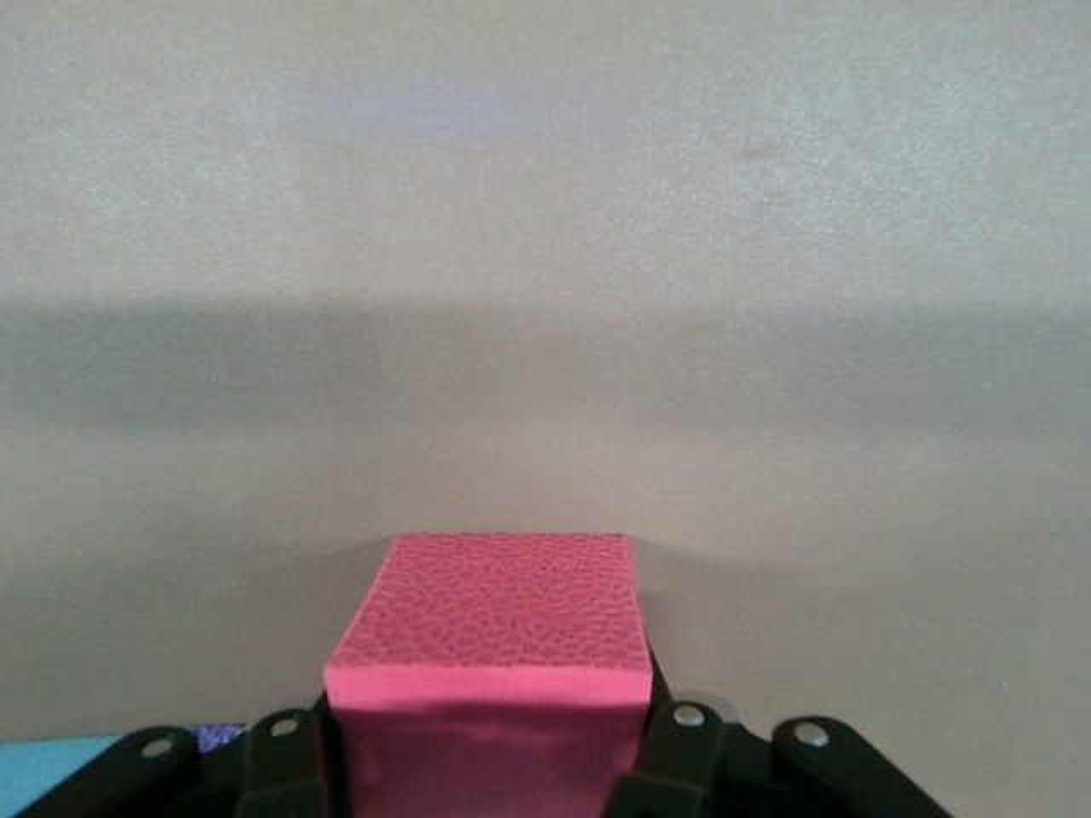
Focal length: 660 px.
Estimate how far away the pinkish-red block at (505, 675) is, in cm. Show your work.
True size ≈ 5.4 cm
Endpoints: (326, 675), (650, 675)
Size in pixels = 650 - 326 = 324 px
Depth = focal length × true size / size in pixels = 660 × 5.4 / 324 = 11.0 cm
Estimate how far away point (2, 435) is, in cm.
16.3
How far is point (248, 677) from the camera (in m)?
0.18
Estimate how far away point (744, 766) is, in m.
0.11
